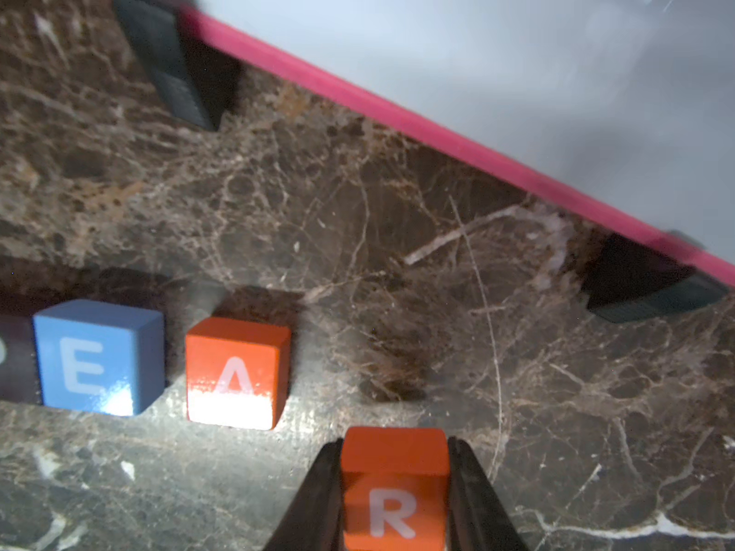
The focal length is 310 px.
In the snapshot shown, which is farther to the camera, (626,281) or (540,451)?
(540,451)

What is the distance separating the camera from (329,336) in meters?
0.115

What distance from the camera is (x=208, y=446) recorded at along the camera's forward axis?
0.419ft

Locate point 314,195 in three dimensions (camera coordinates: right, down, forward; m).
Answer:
(-0.017, -0.024, 0.104)

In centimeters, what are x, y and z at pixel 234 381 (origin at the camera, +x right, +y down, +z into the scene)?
(-4.3, 3.2, 10.4)

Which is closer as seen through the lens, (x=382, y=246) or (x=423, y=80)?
(x=423, y=80)

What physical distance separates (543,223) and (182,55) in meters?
0.108

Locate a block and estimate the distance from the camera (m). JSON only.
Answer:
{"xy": [234, 372], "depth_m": 0.103}

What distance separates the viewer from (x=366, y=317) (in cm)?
11.3

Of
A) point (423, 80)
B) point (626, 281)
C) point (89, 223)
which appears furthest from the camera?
point (89, 223)

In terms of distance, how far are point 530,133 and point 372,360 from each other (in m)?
0.085

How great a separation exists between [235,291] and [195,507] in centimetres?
9.3

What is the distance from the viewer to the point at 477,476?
0.074 m

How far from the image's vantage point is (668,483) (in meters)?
0.127

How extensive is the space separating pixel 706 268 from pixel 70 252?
0.198 metres

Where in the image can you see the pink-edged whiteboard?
[574, 94]

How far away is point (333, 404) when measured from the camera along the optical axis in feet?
0.400

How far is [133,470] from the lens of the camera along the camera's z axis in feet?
0.432

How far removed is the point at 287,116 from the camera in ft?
0.324
